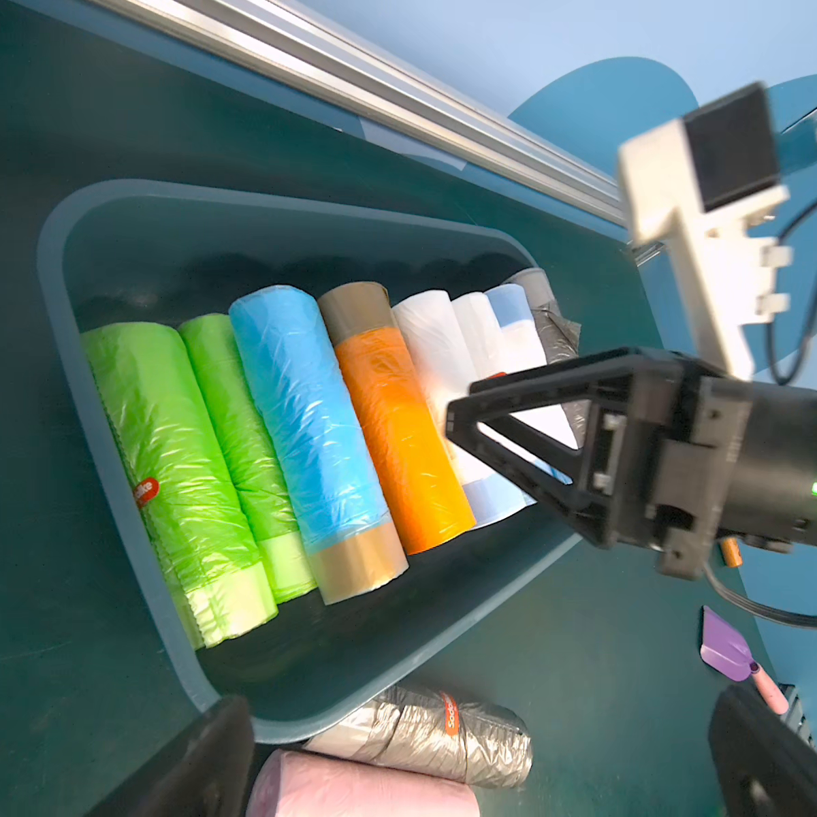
Operator: Give the lateral move that would center the gripper on the orange roll at <415, 472>. Report lengths in cm. A rough figure will do. Just the number. Use signs: + is right.
Robot: -3
Operator: need to line the fingers up with the pink roll at <306, 784>, which way, left or right?
Robot: left
Operator: The blue roll at <289, 359>: still ahead of the fingertips after they advance 30 centimetres in the direction they face?
Robot: nope
